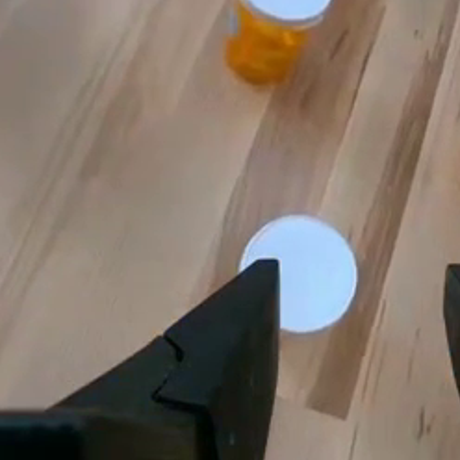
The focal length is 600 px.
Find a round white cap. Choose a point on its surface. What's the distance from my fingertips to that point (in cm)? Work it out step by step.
Where the fingertips would meet: at (371, 296), depth ≈ 11.0 cm
Round white cap: at (297, 240), depth ≈ 23.1 cm
Ahead = object depth - fingertip depth = 23.1 - 11.0 = 12.1 cm
Right of the fingertips ≈ -1.7 cm
Down from the fingertips ≈ 0.0 cm
Straight-line distance = √(ahead² + right² + down²) = √(12.1² + (-1.7)² + 0.0²) = 12.2 cm
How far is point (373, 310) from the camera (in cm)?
30.0
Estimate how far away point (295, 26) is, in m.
0.267
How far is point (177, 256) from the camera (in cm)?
28.3
